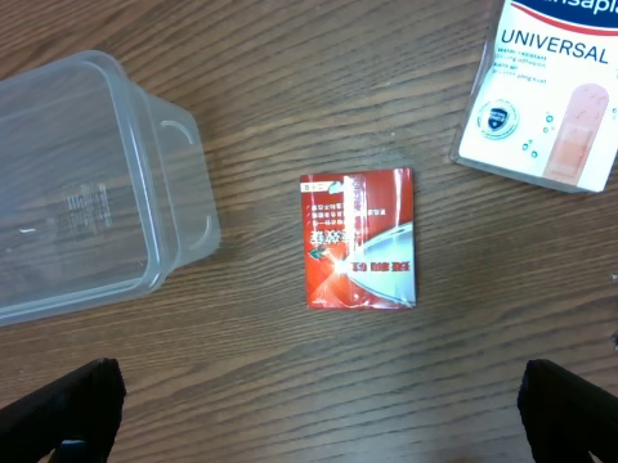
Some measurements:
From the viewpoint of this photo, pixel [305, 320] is 30.6 cm away.
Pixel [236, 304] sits 31.8 cm from the camera.
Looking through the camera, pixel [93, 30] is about 33.1 cm away.
